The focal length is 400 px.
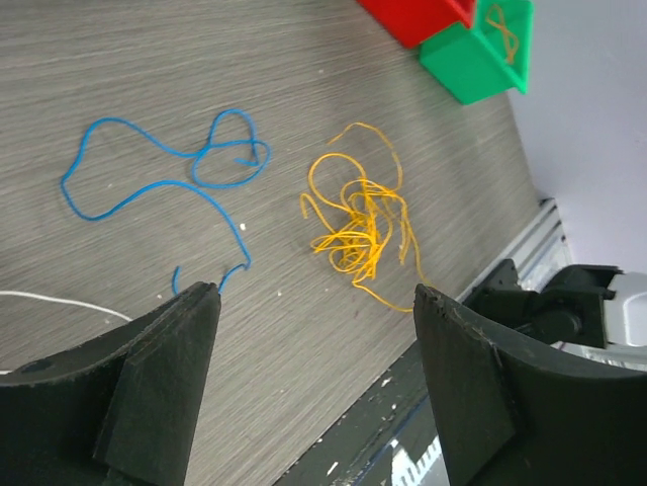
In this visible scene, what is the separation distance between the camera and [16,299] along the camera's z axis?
0.713 ft

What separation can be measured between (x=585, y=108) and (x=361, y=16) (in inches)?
15.70

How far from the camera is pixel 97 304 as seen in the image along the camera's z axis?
0.242 m

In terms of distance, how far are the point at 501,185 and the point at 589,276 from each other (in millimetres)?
209

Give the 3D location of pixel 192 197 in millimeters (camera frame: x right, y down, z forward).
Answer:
(-95, -34, 286)

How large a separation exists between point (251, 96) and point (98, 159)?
0.130m

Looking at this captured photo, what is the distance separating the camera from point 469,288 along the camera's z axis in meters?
0.504

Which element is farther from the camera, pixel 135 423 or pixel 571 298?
pixel 571 298

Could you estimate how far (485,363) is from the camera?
85 millimetres

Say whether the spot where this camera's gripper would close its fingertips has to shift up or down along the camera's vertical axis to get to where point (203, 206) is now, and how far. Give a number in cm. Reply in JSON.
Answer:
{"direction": "up", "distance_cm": 4.7}

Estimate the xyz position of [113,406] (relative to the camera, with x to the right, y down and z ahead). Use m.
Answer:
(-0.039, 0.030, 0.072)

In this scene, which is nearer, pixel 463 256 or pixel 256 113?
pixel 256 113

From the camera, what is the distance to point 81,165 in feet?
0.796

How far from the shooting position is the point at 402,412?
15.92 inches

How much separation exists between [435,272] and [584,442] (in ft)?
1.353

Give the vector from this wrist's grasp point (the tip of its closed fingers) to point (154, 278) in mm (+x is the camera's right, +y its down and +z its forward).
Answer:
(-111, 4, 115)

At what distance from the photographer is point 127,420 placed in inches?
3.07

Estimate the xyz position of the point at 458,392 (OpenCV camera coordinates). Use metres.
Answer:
(0.034, 0.038, 0.101)

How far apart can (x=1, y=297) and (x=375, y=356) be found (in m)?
0.296

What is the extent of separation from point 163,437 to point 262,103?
286mm

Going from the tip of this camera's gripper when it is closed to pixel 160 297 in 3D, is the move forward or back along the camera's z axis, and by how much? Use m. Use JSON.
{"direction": "forward", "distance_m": 0.117}

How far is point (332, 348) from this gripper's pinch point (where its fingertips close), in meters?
0.219

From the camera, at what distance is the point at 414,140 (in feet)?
1.496

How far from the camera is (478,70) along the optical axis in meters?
0.458

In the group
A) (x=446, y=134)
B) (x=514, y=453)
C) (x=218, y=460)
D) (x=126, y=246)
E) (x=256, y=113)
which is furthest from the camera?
(x=446, y=134)

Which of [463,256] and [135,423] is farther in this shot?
[463,256]

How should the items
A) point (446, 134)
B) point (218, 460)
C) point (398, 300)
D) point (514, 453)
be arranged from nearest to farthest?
point (514, 453) → point (218, 460) → point (398, 300) → point (446, 134)
